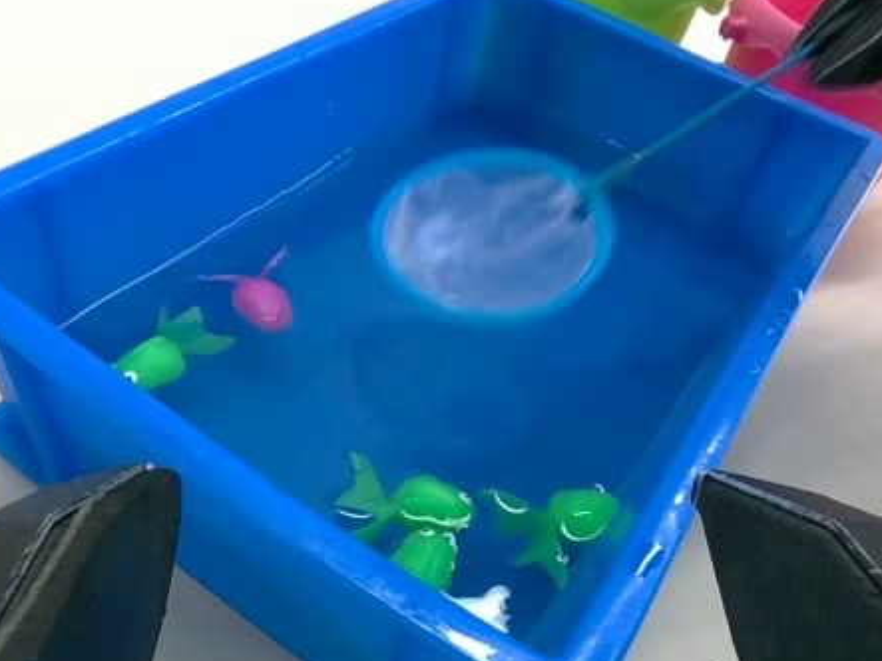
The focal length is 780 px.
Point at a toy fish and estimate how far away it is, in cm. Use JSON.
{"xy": [582, 514], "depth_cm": 22.2}
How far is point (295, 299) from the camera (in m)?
0.269
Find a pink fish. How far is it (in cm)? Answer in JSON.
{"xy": [257, 299], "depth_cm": 24.5}
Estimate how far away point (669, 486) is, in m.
0.170
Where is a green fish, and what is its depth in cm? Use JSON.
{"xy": [423, 504], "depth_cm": 21.7}
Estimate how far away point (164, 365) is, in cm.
22.9
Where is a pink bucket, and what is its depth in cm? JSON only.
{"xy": [775, 2], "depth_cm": 34.8}
